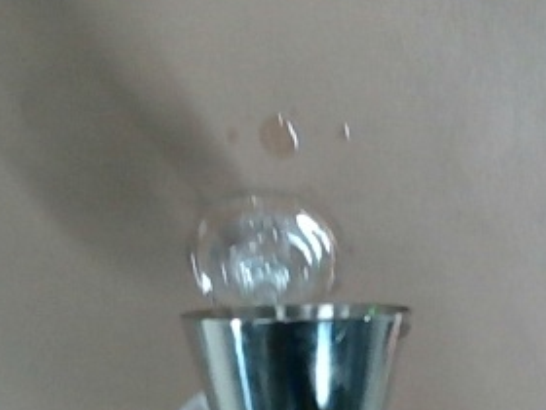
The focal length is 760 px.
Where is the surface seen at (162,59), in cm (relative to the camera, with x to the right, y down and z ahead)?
(-4.2, -5.6, 31.1)

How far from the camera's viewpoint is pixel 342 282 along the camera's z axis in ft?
1.190

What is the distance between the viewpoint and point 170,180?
0.337m

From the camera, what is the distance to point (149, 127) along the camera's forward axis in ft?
1.066

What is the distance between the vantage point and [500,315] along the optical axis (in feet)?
1.224

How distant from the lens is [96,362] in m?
0.389

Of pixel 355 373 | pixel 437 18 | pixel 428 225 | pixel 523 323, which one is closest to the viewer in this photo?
pixel 355 373

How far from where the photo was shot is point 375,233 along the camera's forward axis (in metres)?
0.349

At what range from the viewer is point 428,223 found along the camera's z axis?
0.346 meters

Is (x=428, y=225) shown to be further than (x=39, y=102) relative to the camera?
Yes

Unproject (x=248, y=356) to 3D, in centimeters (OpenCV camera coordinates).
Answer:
(-0.4, 2.5, 12.4)

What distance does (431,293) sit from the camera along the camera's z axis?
14.41 inches

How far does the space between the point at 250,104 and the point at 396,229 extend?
89 mm

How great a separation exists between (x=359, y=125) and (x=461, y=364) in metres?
0.149

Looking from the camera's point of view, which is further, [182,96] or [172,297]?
[172,297]

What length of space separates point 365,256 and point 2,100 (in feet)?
0.551

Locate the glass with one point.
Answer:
(262, 246)

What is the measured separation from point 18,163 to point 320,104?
129mm
